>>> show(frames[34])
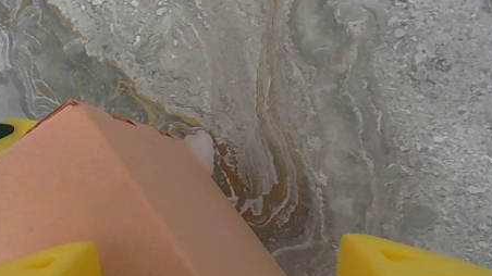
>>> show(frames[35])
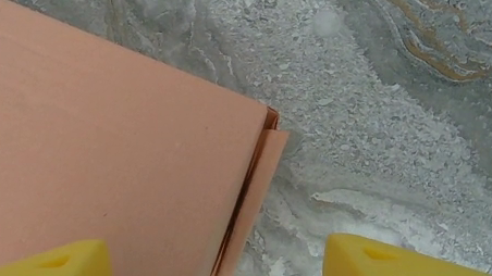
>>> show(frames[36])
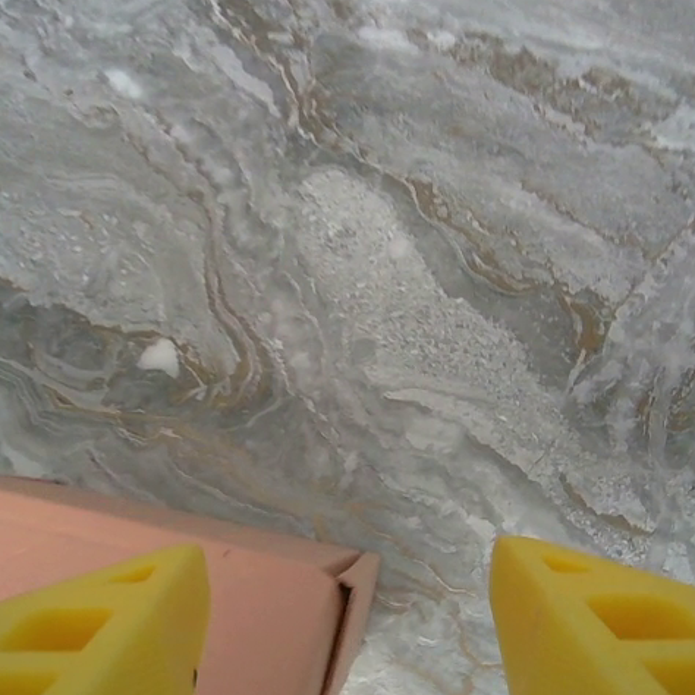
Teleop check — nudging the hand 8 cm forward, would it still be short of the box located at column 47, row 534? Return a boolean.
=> false
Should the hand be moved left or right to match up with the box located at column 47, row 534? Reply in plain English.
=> Aligning the TCP with the box located at column 47, row 534 requires a shift to the left.
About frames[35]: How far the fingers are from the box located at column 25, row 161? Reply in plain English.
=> The box located at column 25, row 161 lies roughly 5.8 cm from the fingertips.
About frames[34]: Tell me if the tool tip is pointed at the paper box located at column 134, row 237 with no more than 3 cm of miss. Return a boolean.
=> true
